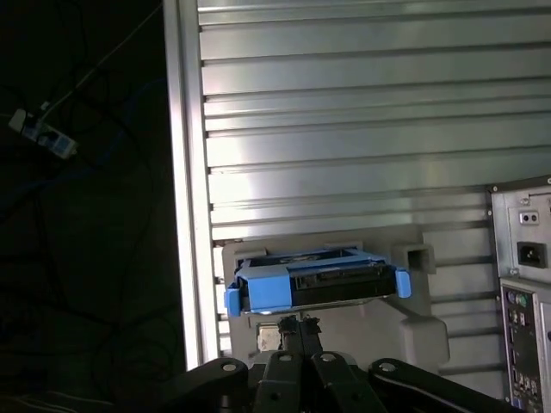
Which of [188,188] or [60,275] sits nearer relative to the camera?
[188,188]

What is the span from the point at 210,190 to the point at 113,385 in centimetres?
111.4

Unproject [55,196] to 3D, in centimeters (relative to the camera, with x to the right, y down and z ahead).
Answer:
(-74.5, -4.8, 114.4)

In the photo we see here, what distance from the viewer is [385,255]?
1.194ft

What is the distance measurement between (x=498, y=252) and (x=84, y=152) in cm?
121.8

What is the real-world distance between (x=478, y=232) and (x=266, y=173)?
0.243 meters

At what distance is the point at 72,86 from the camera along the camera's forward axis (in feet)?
3.814

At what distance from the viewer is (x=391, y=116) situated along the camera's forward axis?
0.375 meters

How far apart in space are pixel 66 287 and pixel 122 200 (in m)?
0.350

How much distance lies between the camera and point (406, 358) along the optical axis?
228 mm

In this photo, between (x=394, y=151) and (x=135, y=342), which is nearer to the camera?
(x=394, y=151)

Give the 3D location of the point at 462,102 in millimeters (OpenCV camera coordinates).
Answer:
(210, -121, 378)

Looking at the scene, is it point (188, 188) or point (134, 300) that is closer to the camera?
point (188, 188)

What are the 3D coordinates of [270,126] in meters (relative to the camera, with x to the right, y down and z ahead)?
(-0.005, -0.092, 0.370)

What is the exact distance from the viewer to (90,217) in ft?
3.778

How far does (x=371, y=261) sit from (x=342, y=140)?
6.79 inches

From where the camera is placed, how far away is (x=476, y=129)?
37.7cm

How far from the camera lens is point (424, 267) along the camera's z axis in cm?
33.4

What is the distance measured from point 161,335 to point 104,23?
3.628 ft

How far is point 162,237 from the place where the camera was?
1.164m

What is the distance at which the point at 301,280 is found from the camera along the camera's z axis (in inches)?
8.40
